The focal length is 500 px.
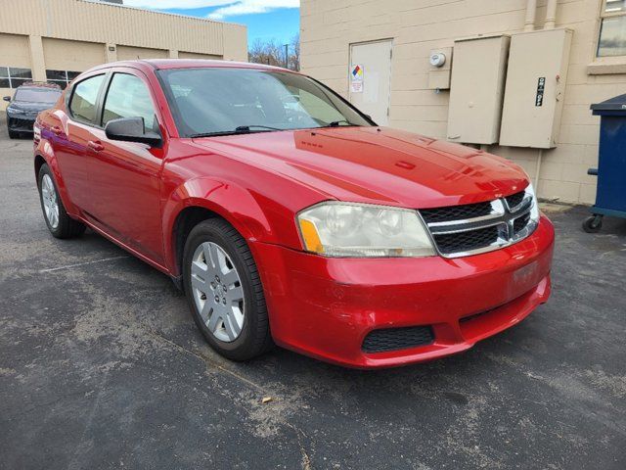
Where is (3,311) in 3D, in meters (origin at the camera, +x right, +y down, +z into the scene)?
(-1.99, 0.49, 3.24)

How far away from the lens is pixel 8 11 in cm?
2511

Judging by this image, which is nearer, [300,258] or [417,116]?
[300,258]

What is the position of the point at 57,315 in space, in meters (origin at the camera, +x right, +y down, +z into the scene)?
(-1.62, 0.51, 3.20)

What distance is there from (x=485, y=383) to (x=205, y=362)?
1420mm

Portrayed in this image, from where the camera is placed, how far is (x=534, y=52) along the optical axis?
20.8 feet

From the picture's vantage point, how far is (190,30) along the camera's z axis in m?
31.1

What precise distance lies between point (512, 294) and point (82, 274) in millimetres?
3150

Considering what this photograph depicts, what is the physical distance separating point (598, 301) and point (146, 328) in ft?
9.87

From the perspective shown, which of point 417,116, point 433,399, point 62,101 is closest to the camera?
point 433,399

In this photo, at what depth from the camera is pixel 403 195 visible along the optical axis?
2146mm

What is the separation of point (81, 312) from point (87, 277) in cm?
69

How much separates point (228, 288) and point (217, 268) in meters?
0.12

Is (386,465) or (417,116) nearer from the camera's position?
(386,465)

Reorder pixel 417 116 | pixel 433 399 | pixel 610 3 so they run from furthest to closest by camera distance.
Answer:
1. pixel 417 116
2. pixel 610 3
3. pixel 433 399

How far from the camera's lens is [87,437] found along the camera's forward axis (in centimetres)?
207

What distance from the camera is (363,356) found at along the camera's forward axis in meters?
2.10

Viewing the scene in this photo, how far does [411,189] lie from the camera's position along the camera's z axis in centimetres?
219

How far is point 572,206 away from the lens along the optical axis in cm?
654

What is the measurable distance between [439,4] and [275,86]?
5.12 m

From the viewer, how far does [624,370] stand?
2.60 metres

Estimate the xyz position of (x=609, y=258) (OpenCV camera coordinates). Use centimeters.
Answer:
(259, 21, 439)
